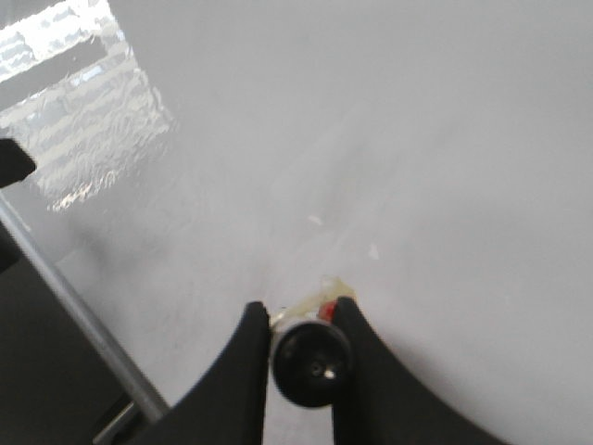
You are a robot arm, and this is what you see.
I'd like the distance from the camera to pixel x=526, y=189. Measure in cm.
Roughly 18.5 cm from the viewpoint.
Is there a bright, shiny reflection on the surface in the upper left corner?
Yes, there is.
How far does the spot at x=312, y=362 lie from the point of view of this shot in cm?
8.7 cm from the camera.
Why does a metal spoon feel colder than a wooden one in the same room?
Metal conducts heat away from your hand faster than wood does.
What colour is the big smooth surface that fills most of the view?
It is light grey.
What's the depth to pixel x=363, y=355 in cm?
About 8.4 cm from the camera.
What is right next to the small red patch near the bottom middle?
A pale yellowish piece.
